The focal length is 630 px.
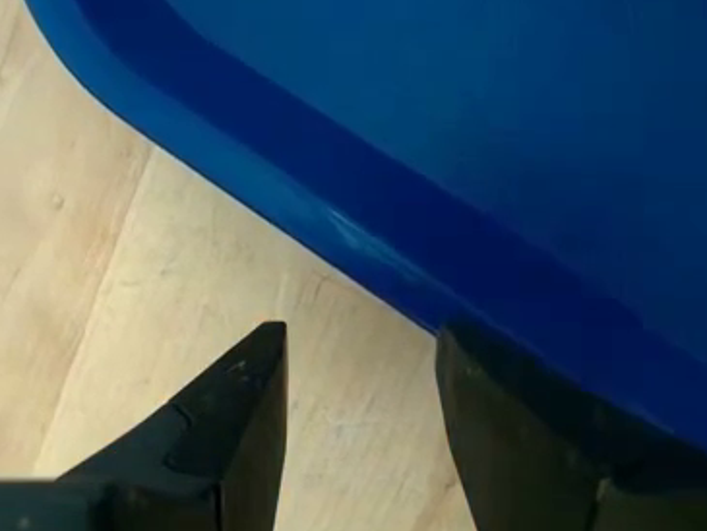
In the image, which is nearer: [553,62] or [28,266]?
[553,62]

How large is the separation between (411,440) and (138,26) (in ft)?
0.346

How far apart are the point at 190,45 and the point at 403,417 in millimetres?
92

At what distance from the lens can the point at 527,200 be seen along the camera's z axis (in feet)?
0.412

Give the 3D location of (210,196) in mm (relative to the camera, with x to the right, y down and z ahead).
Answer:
(-32, -16, 139)

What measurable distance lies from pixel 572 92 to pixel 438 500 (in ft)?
0.287

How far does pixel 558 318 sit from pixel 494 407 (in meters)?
0.042

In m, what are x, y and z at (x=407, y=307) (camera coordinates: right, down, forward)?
(0.010, 0.008, 0.117)

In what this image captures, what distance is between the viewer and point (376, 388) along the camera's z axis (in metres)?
0.136

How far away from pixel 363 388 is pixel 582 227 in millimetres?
55

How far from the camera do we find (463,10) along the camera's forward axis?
123 millimetres

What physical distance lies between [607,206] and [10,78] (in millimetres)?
139

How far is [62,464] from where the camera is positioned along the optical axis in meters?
0.155

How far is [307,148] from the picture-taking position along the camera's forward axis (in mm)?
124

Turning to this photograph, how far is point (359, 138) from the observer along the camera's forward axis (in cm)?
13.0

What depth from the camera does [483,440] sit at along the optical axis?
0.088 metres

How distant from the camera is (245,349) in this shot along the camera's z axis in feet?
0.301

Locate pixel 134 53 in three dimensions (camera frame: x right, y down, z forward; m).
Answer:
(-0.045, -0.043, 0.124)

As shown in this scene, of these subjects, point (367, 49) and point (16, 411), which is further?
point (16, 411)

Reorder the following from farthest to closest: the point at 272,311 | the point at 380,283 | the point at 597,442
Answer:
the point at 272,311 > the point at 380,283 > the point at 597,442

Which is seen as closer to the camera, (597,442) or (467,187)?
(597,442)

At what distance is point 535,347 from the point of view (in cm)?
11.5

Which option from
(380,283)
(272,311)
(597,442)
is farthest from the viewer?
(272,311)
